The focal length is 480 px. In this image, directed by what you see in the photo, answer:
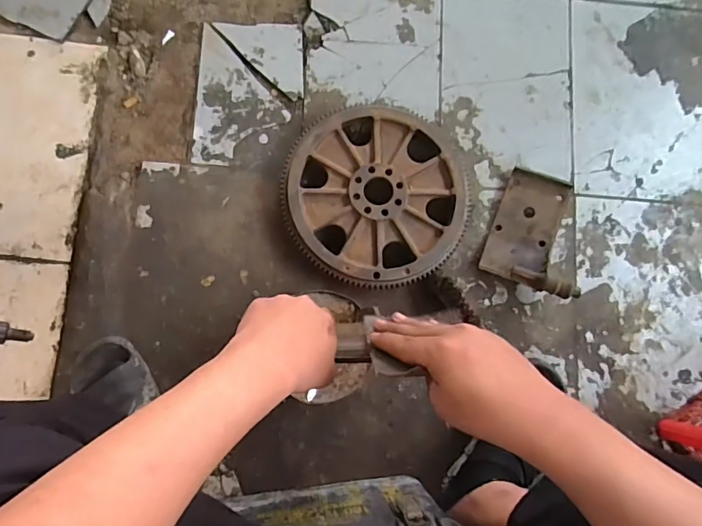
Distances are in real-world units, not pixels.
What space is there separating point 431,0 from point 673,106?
1.590ft

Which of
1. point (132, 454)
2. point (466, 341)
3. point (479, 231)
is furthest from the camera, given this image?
point (479, 231)

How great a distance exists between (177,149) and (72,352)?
37.4 centimetres

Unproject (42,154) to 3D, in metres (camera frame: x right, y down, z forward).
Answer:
(-0.522, -0.183, 0.778)

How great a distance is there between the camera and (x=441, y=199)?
82.1cm

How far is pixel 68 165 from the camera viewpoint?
0.785 m

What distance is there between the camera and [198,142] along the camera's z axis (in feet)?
2.667

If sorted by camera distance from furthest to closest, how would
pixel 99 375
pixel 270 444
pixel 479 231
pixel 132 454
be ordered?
pixel 479 231
pixel 270 444
pixel 99 375
pixel 132 454

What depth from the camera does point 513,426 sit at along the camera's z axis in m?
0.354

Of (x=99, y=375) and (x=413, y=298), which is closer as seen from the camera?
(x=99, y=375)

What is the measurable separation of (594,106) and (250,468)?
86.3 cm

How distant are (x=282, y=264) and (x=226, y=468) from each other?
1.122 feet

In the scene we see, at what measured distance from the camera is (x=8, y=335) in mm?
552

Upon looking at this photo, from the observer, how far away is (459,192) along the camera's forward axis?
82.0 cm

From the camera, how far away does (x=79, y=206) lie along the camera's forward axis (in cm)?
77.9

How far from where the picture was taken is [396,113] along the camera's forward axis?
82.0 centimetres

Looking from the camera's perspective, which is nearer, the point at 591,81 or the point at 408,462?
the point at 408,462

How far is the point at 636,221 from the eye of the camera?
893 mm

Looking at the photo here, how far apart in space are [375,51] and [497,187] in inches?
12.90

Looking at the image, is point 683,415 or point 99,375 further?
point 683,415

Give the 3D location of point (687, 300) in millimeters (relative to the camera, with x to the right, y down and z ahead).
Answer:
(582, 66, 880)

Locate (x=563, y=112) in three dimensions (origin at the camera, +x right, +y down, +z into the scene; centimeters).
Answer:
(38.0, -27.1, 89.5)

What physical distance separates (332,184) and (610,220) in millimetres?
501
